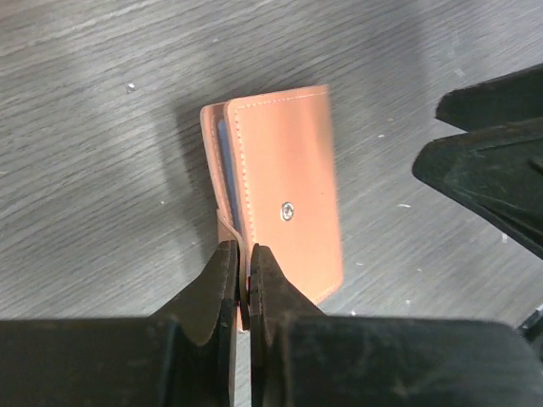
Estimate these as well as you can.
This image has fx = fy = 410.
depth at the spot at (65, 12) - 15.2 centimetres.
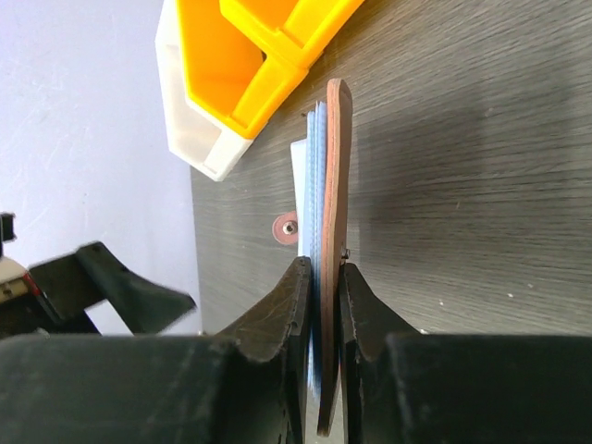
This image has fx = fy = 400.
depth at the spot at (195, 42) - 36.4 centimetres.
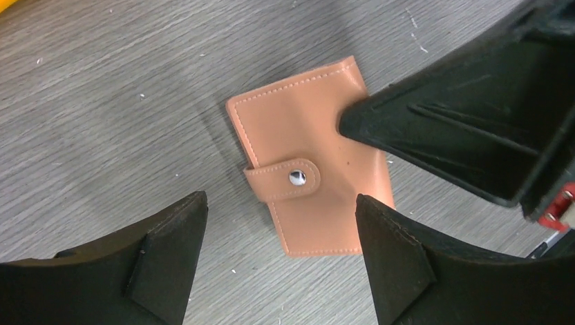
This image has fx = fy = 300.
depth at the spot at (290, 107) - 15.1 centimetres.
